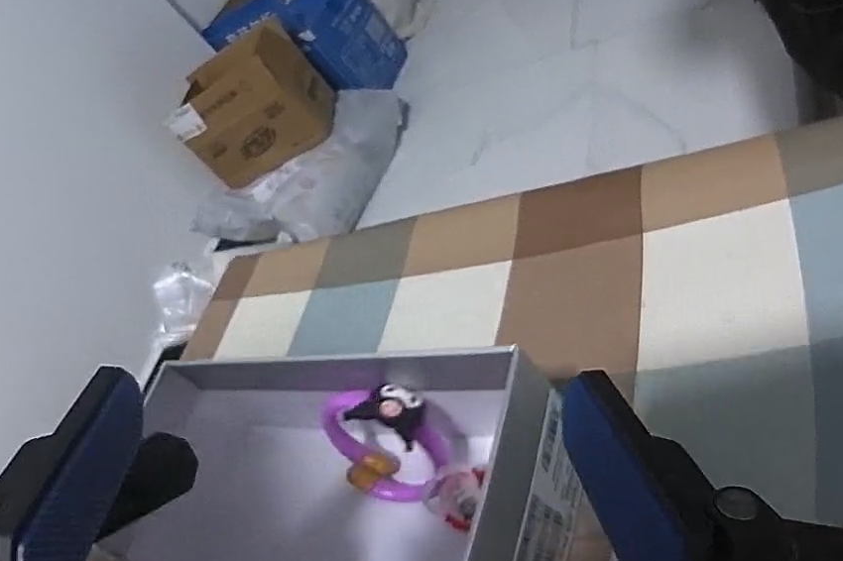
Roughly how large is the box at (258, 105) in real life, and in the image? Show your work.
Physical span ≈ 29.1 cm
Opposite edges: (197, 156), (309, 64)
Apparent span = sqrt((309 - 197)^2 + (156 - 64)^2) = 145 px
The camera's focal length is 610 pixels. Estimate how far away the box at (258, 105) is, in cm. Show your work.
Depth = focal length * physical span / apparent span = 610 * 29.1 / 145 = 122.4 cm
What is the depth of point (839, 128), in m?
0.188
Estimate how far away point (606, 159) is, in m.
0.870
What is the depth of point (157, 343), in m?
1.150
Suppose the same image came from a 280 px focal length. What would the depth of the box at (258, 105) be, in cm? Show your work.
Depth = focal length * physical span / apparent span = 280 * 29.1 / 145 = 56.2 cm
